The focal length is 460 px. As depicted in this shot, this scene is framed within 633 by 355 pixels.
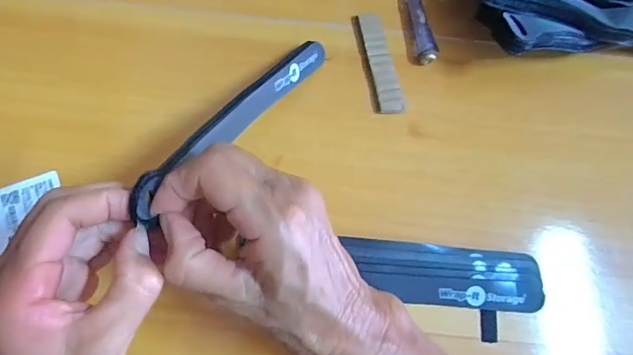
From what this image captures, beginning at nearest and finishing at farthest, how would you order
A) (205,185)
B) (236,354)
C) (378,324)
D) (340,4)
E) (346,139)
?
(205,185) < (378,324) < (236,354) < (346,139) < (340,4)

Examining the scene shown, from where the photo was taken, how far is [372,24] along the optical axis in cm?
36.3

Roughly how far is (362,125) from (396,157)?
3.5 cm

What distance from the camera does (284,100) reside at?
0.341m

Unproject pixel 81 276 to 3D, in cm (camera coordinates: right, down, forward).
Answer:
(-11.5, 4.8, 21.8)

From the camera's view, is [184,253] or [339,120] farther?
[339,120]

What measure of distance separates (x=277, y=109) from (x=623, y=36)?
0.263m

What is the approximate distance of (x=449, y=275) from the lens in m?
0.321

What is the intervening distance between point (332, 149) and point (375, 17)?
114mm

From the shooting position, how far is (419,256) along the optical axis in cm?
32.0

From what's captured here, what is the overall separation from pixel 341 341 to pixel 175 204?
0.101m

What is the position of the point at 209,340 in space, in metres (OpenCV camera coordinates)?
(-0.070, 0.104, 0.297)

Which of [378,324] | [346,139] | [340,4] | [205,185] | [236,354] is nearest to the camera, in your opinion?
[205,185]

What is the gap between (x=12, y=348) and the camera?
0.177 metres

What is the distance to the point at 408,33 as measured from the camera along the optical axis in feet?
1.213

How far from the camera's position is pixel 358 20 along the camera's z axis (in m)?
0.364

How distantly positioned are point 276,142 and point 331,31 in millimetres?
104

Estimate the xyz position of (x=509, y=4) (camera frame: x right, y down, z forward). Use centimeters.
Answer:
(13.5, -12.3, 32.7)

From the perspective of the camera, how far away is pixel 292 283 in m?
0.201

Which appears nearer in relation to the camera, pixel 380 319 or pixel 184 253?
pixel 184 253

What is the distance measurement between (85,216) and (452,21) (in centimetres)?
32.4

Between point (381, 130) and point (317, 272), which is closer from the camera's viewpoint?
point (317, 272)

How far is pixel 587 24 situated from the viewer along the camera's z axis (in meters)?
0.343
